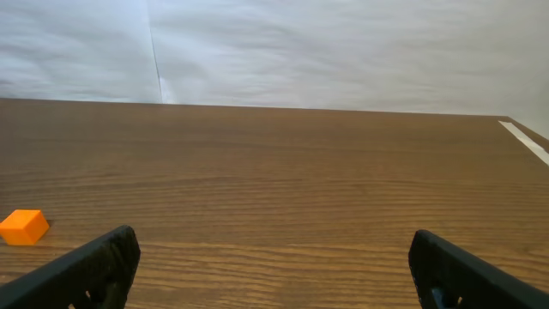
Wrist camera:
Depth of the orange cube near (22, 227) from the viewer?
I'd say 29 cm.
